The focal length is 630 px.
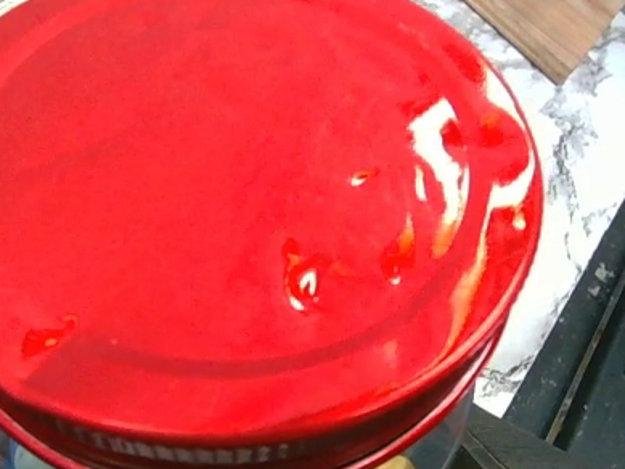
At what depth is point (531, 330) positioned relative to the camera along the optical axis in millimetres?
275

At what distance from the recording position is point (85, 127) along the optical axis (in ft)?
0.197

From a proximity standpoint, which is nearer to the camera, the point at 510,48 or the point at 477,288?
the point at 477,288

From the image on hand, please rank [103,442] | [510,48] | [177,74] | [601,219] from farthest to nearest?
[510,48]
[601,219]
[177,74]
[103,442]

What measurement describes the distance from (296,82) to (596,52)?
473mm

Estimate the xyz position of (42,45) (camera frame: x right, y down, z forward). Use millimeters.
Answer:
(-28, -20, 66)

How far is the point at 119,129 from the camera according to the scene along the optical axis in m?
0.061

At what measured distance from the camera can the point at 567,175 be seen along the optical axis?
0.362 metres

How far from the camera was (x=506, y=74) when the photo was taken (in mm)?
395

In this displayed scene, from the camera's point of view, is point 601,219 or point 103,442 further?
point 601,219

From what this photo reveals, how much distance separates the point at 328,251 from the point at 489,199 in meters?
0.018

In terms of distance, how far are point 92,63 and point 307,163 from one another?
2.5 cm

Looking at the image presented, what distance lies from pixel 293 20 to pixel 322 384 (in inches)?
1.78

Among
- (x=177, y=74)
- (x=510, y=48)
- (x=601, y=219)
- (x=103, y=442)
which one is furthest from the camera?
(x=510, y=48)

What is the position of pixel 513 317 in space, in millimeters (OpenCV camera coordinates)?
(85, 36, 274)

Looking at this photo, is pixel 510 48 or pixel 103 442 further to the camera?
pixel 510 48

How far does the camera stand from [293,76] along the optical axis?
6.9 centimetres

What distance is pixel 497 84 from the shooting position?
0.238ft

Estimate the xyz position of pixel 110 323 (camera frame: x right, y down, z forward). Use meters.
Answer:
(-0.016, 0.007, 0.048)

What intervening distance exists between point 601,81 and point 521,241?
444 millimetres

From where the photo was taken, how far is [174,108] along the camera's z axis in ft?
0.208

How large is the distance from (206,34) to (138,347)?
0.127ft

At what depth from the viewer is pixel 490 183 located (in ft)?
0.211
